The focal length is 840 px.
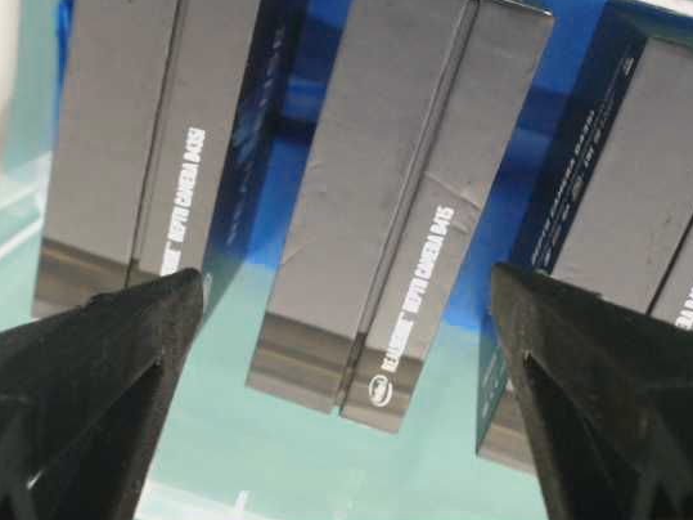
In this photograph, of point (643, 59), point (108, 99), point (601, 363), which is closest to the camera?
point (601, 363)

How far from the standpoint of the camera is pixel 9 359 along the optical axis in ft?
0.320

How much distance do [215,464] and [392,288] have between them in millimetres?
114

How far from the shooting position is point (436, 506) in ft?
1.086

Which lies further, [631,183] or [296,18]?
[296,18]

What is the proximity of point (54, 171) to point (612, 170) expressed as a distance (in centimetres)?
17.0

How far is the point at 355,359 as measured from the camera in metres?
0.274

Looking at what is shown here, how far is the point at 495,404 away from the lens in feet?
0.894

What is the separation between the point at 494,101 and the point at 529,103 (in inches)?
3.56

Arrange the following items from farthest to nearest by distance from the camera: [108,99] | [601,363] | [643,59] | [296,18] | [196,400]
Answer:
[196,400] → [296,18] → [108,99] → [643,59] → [601,363]

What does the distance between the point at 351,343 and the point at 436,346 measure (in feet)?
0.334

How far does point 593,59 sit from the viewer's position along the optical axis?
289 mm

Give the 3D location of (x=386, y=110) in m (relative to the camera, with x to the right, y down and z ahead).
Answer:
(0.011, -0.043, 0.239)

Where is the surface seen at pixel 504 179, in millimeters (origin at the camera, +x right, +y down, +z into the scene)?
(63, -32, 333)

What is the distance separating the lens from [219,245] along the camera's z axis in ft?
0.947

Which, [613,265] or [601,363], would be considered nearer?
[601,363]

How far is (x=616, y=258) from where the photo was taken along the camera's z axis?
0.245 meters

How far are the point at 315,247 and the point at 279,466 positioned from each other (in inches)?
4.36

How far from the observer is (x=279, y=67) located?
0.301 meters

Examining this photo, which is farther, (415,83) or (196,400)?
(196,400)

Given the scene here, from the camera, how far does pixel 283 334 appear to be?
0.272m

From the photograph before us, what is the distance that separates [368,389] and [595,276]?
81 mm

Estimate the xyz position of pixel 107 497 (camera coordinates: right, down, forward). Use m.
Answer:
(-0.035, 0.035, 0.124)
